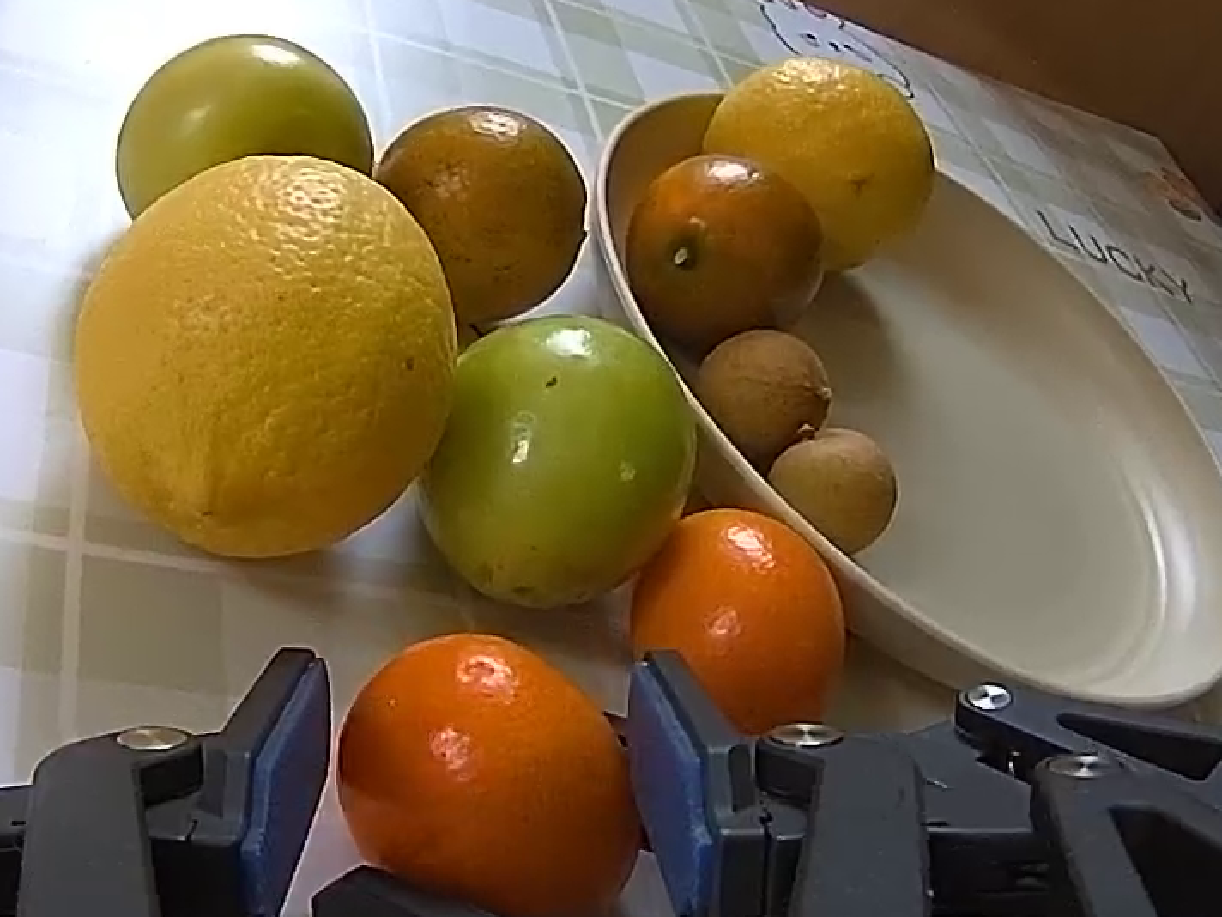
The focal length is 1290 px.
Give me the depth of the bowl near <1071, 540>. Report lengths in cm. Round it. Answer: About 29 cm
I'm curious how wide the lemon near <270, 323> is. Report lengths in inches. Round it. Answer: About 2 in
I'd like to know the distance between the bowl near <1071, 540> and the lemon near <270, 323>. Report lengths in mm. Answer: About 223 mm
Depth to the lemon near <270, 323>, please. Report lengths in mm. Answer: About 164 mm
